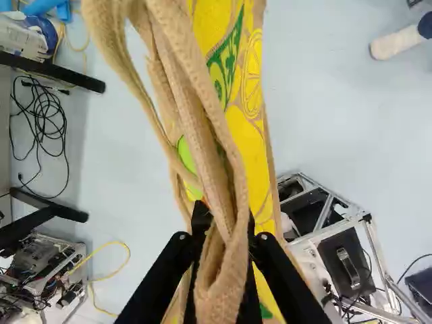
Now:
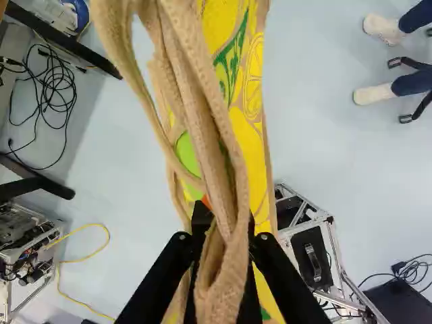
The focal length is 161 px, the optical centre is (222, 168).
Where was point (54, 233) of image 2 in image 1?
[77, 257]
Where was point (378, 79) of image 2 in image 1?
[399, 23]
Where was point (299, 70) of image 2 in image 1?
[297, 33]
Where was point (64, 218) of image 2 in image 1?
[84, 240]
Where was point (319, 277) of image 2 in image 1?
[358, 284]
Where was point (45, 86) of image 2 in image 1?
[36, 117]
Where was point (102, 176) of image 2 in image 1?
[109, 195]
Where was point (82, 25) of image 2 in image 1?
[53, 45]
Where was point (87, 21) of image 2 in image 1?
[56, 40]
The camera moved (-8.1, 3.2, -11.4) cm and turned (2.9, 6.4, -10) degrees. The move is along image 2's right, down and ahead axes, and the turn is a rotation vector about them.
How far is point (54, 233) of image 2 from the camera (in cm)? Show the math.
In image 1: (77, 257)
Lens distortion: too large to triangulate
Depth ~ 103.4 cm
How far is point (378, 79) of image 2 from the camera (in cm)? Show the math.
In image 1: (399, 23)
Lens distortion: too large to triangulate
Depth ~ 102.7 cm
